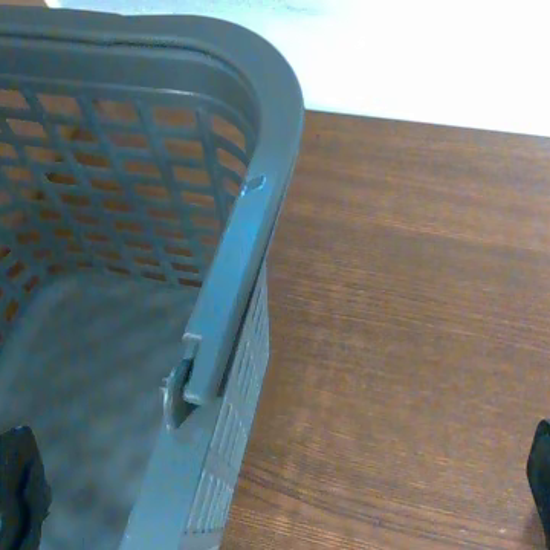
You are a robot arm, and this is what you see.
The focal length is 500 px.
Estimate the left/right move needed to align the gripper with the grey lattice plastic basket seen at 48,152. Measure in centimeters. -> 17.1 centimeters to the left
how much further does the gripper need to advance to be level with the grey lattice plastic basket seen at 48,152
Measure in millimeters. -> 284 millimeters
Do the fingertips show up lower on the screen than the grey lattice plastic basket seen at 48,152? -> yes
